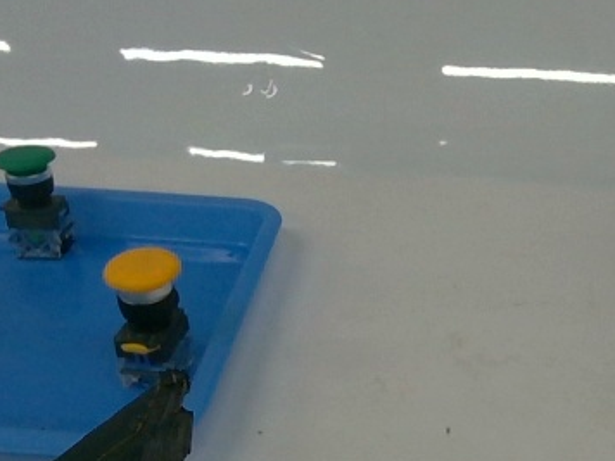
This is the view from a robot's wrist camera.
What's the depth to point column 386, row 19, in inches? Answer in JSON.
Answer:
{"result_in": 26.2}
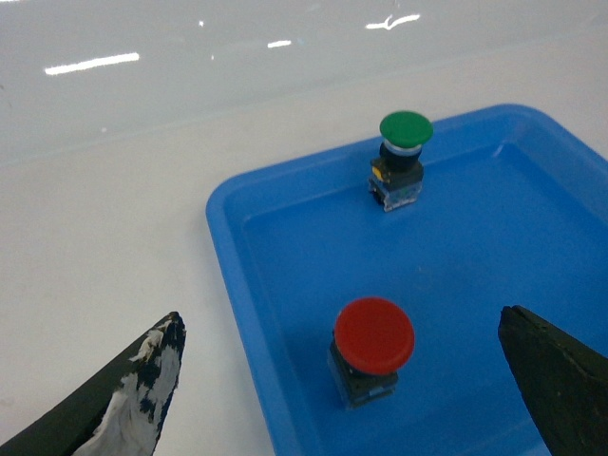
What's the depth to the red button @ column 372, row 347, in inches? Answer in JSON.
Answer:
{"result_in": 7.1}
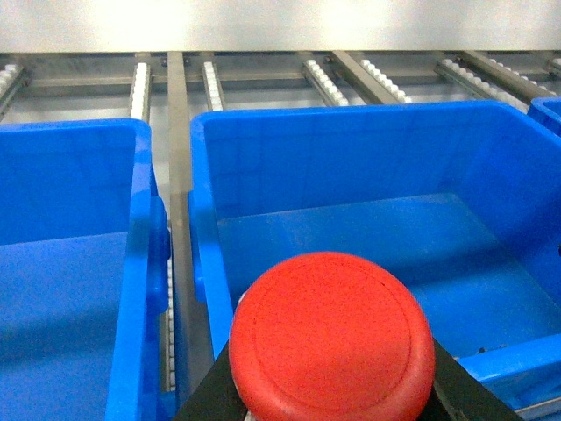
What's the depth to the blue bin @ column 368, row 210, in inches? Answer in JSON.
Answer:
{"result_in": 21.1}
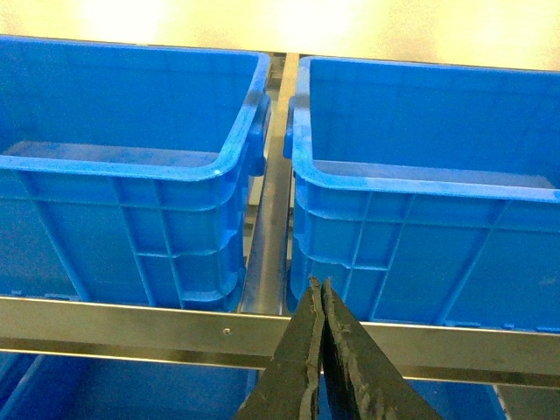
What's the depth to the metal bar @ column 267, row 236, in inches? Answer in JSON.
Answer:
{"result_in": 15.9}
